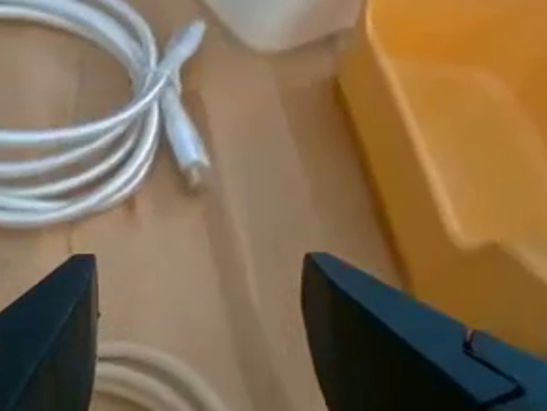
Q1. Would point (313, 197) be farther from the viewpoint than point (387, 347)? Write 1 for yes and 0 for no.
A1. 1

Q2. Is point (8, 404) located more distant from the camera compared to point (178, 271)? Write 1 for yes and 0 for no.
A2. 0

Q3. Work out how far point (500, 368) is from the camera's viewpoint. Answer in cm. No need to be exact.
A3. 8cm.

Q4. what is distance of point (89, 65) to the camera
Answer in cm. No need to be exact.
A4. 31cm.

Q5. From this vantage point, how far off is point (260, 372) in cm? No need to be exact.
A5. 25cm.

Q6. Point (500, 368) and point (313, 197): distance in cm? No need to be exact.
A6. 24cm.

